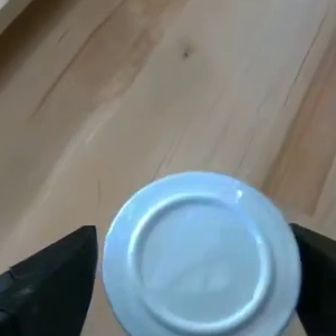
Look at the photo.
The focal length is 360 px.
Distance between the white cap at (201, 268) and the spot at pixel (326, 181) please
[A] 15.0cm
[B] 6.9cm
A
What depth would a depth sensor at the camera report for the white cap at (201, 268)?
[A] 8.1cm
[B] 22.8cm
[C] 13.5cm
A
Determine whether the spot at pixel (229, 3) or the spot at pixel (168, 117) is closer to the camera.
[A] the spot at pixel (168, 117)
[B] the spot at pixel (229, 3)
A
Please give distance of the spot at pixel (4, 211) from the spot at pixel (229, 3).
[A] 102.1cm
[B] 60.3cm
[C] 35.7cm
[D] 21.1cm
D
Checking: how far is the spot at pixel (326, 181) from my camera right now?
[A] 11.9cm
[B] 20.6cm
B
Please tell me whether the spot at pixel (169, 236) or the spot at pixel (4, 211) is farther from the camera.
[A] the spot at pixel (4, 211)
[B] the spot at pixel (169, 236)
A
